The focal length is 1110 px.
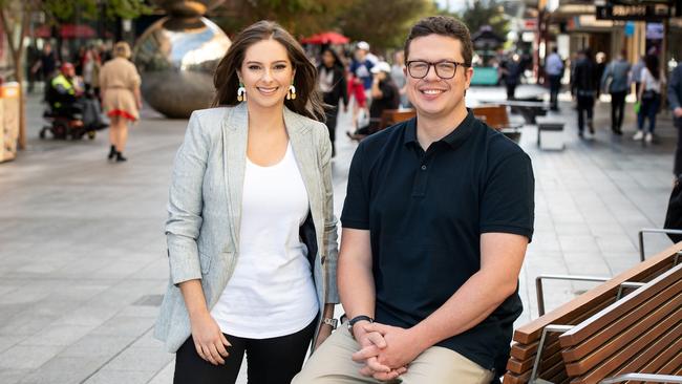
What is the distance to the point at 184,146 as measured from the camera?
3.65 m

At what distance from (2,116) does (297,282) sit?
1461cm

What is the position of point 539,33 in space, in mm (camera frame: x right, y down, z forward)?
(11666, -9327, 65312)

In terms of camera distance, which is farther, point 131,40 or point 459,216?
point 131,40

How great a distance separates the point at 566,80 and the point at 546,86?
8.86m

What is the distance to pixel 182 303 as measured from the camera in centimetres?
364

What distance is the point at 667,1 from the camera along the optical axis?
22.0 metres

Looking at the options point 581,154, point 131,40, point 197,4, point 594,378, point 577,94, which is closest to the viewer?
point 594,378

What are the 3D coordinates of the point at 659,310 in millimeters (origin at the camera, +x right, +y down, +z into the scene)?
(1061, 393, 3709)

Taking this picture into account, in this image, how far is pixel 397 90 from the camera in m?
17.3

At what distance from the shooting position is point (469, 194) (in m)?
3.49

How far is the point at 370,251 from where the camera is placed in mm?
3762

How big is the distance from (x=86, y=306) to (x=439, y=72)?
4598 millimetres

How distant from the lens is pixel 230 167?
11.8 ft

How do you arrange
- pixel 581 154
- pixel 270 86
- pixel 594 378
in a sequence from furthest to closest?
1. pixel 581 154
2. pixel 270 86
3. pixel 594 378

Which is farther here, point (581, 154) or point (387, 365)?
point (581, 154)

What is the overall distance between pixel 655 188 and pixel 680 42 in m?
16.8

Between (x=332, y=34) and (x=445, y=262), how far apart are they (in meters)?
49.4

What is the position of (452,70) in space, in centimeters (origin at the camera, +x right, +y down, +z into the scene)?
(36, -39, 360)

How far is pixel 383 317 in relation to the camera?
11.8 feet

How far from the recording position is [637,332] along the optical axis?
138 inches

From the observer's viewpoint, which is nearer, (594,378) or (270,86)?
(594,378)

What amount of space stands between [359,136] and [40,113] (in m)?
15.8
